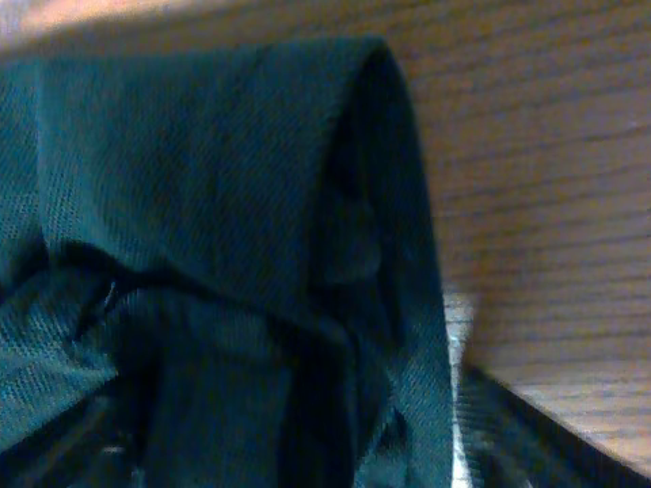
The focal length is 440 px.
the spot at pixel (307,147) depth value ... 2.8 inches
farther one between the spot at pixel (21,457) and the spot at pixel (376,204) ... the spot at pixel (376,204)
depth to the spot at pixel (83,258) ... 3.3 inches
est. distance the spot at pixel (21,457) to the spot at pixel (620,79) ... 4.2 inches
